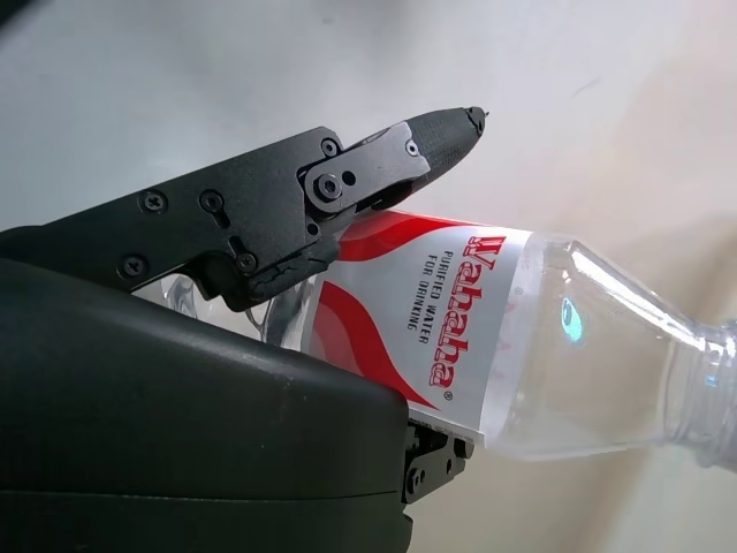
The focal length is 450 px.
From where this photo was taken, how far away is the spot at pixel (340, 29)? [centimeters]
19.9 cm.
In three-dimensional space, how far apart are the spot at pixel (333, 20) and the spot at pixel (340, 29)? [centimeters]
0.5 cm.
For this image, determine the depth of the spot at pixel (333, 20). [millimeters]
195 mm.
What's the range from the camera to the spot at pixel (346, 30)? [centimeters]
20.2 cm.
